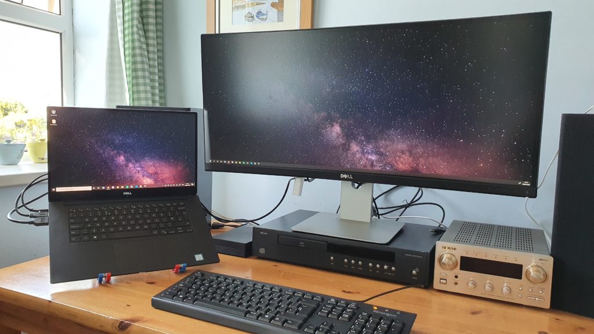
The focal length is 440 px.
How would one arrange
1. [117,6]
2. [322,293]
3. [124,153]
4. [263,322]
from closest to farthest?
1. [263,322]
2. [322,293]
3. [124,153]
4. [117,6]

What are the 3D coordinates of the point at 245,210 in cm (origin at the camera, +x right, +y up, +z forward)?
(-18, -15, 153)

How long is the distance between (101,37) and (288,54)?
1.03 metres

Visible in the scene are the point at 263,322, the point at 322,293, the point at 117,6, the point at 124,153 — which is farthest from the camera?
the point at 117,6

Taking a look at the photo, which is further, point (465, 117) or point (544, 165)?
point (544, 165)

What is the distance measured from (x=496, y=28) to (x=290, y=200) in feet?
2.67

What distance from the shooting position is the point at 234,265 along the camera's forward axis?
101cm

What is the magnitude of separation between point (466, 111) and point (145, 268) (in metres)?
0.72

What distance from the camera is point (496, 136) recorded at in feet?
2.81

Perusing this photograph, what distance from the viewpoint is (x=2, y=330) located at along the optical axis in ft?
3.06

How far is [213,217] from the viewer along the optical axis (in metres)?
1.44

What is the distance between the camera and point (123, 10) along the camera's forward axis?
1.57 m

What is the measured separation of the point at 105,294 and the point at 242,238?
371 millimetres

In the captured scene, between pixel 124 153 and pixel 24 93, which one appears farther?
pixel 24 93

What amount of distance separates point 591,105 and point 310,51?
0.69m

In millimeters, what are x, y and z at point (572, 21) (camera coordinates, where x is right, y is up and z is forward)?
(663, 352, 1062)

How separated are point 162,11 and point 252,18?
0.41 metres

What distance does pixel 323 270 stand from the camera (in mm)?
988

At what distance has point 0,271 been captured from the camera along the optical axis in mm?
924

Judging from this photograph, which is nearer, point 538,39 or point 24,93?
point 538,39

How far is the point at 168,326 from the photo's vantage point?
0.70 meters

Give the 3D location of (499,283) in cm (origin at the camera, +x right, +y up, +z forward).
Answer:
(38, -22, 82)

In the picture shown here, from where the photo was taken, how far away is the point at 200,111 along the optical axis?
1.37 metres
